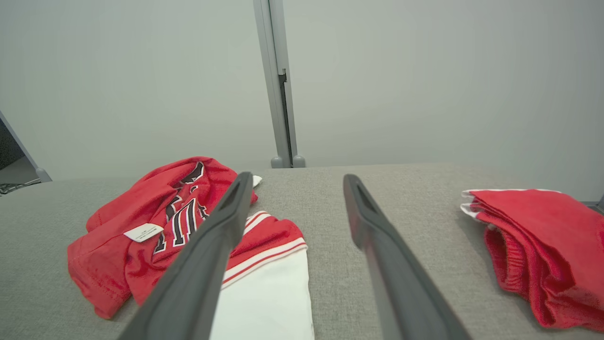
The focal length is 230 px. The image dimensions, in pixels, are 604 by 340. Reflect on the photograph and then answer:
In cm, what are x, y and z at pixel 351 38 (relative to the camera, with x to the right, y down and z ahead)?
(12.7, -31.6, 56.2)

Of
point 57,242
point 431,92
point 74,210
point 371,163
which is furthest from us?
point 371,163

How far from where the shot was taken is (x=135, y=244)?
0.739ft

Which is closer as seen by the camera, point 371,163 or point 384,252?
point 384,252

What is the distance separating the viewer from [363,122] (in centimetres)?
66.0

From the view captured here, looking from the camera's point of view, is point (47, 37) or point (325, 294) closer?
point (325, 294)

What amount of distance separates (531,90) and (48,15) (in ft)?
4.327

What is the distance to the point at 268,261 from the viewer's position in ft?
0.783

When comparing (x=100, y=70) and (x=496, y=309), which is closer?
(x=496, y=309)

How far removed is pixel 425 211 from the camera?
0.299 metres

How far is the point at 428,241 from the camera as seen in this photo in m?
0.256

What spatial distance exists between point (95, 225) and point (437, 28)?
29.05 inches

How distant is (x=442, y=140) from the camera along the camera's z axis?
0.656 m

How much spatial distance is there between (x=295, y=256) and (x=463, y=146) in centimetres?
65.2

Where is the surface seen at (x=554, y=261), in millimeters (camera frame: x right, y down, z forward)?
(203, 75, 171)

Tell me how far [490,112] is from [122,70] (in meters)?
1.042

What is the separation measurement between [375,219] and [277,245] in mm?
197

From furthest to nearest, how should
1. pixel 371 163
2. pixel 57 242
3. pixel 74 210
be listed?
pixel 371 163
pixel 74 210
pixel 57 242

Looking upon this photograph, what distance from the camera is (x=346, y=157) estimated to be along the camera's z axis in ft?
2.353

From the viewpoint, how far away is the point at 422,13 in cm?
51.9

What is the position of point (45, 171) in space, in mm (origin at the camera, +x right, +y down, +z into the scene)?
(-1042, 18, 891)

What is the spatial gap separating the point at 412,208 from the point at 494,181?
172 millimetres

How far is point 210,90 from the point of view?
2.170 ft
